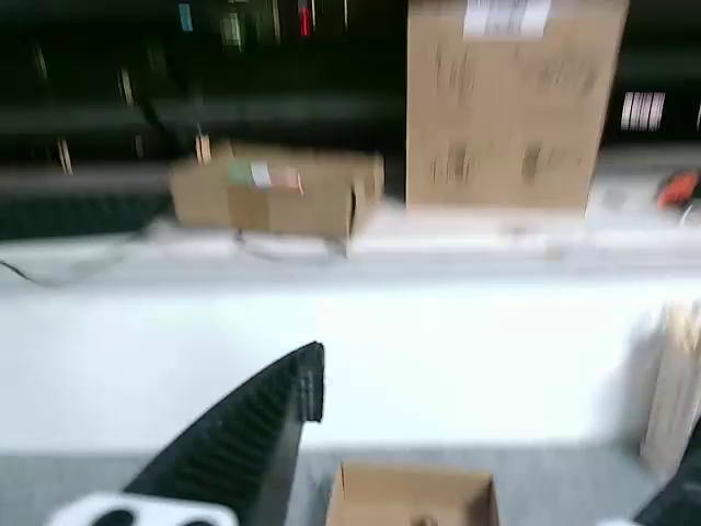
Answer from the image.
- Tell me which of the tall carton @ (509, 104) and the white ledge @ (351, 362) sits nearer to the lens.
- The tall carton.
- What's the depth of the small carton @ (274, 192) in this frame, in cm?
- 43.1 cm.
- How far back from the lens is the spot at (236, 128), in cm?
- 58.2 cm.
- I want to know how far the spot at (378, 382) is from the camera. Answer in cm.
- 56.6 cm.
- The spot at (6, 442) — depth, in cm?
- 60.0 cm.
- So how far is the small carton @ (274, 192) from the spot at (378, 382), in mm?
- 259 mm.
